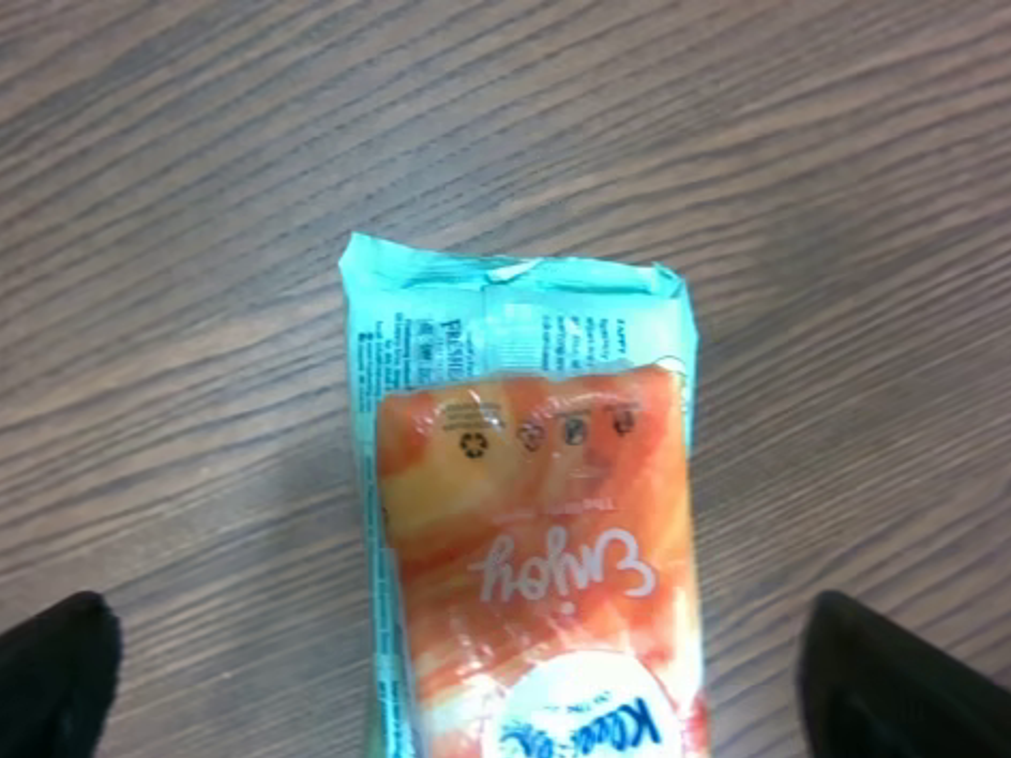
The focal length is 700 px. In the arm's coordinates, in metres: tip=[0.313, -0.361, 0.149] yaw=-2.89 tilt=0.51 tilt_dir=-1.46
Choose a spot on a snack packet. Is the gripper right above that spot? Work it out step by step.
Snack packet: at (461, 320)
Going straight down, the gripper lands at: (433, 595)
Offset right in the picture ≈ 0.007 m
Offset up in the picture ≈ 0.050 m
Picture right, in the arm's axes = (cos(yaw), sin(yaw)) = (cos(-2.89), sin(-2.89)) = (-0.969, -0.249)
Picture up, in the arm's axes = (-sin(yaw), cos(yaw)) = (0.249, -0.969)
Move = offset right × picture right + offset up × picture up = 0.007 × (-0.969, -0.249) + 0.050 × (0.249, -0.969) = (0.006, -0.050) m
Target = tip + move = (0.313, -0.361) + (0.006, -0.050) = (0.319, -0.411) m
Length of the move = √(0.006² + (-0.050)²) = 0.050 m
Lined up (within 0.02 m)? 0.050 ≥ 0.02, so no
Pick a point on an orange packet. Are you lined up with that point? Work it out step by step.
Orange packet: at (534, 463)
Going straight down, the gripper lands at: (433, 595)
Offset right in the picture ≈ 0.016 m
Offset up in the picture ≈ 0.023 m
Picture right, in the arm's axes = (cos(yaw), sin(yaw)) = (cos(-2.89), sin(-2.89)) = (-0.969, -0.249)
Picture up, in the arm's axes = (-sin(yaw), cos(yaw)) = (0.249, -0.969)
Move = offset right × picture right + offset up × picture up = 0.016 × (-0.969, -0.249) + 0.023 × (0.249, -0.969) = (-0.010, -0.026) m
Target = tip + move = (0.313, -0.361) + (-0.010, -0.026) = (0.303, -0.387) m
Length of the move = √((-0.010)² + (-0.026)²) = 0.028 m
Lined up (within 0.02 m)? 0.028 ≥ 0.02, so no
